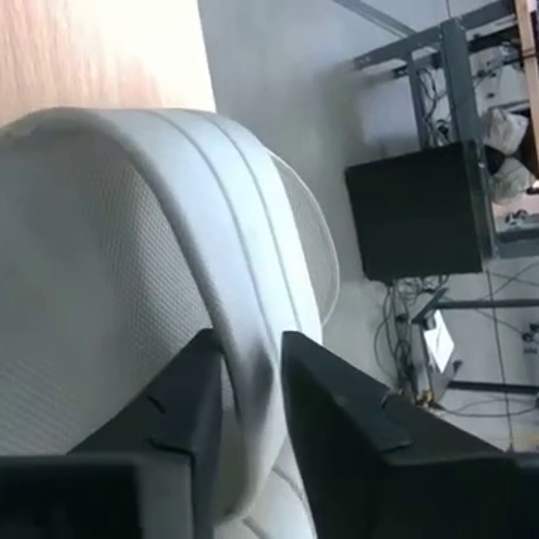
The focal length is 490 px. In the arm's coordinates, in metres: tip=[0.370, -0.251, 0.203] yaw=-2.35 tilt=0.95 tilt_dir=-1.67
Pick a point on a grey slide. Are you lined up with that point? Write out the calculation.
Grey slide: at (255, 322)
Going straight down, the gripper lands at: (160, 349)
Offset right in the picture: about -0.007 m (as if seen from straight overhead; perspective puts the point's pixel right of the landing spot)
Offset up in the picture: about 0.006 m
Picture right, in the arm's axes = (cos(yaw), sin(yaw)) = (cos(-2.35), sin(-2.35)) = (-0.703, -0.711)
Picture up, in the arm's axes = (-sin(yaw), cos(yaw)) = (0.711, -0.703)
Move = offset right * picture right + offset up * picture up = -0.007 * (-0.703, -0.711) + 0.006 * (0.711, -0.703) = (0.009, 0.001) m
Target = tip + move = (0.370, -0.251) + (0.009, 0.001) = (0.379, -0.250) m
Distance to move = sqrt(0.009^2 + 0.001^2) = 0.009 m
Lined up (within 0.02 m)? 0.009 < 0.02, so yes
